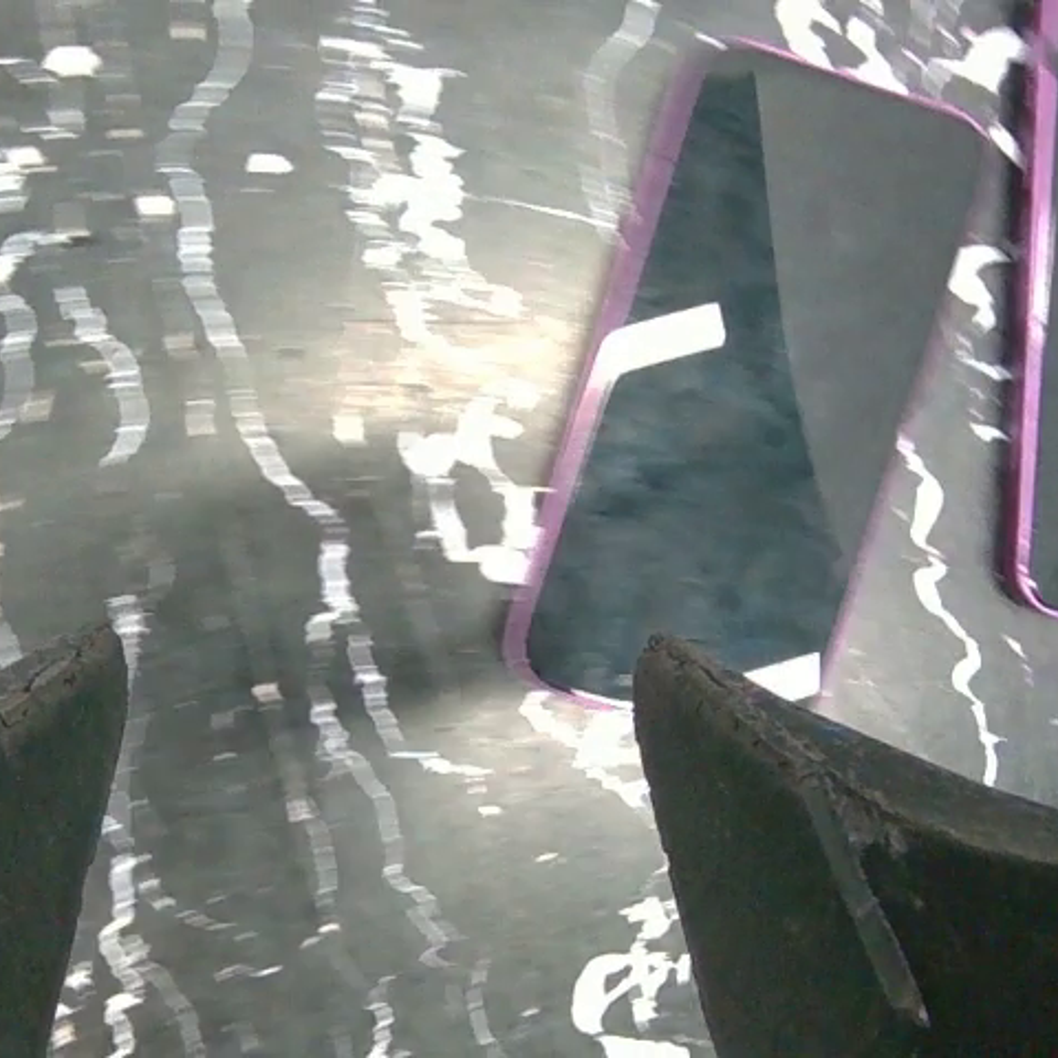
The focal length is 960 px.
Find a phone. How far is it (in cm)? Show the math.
Position in the image: (807, 186)
Endpoints: (594, 347), (896, 445)
Size in pixels = √((896 - 594)² + (445 - 347)²) = 318 px
Actual size ≈ 7.3 cm
Distance from the camera = focal length × actual size / size in pixels = 960 × 7.3 / 318 = 22.0 cm
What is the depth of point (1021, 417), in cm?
21.1
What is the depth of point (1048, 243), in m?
0.206
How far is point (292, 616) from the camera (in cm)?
21.9
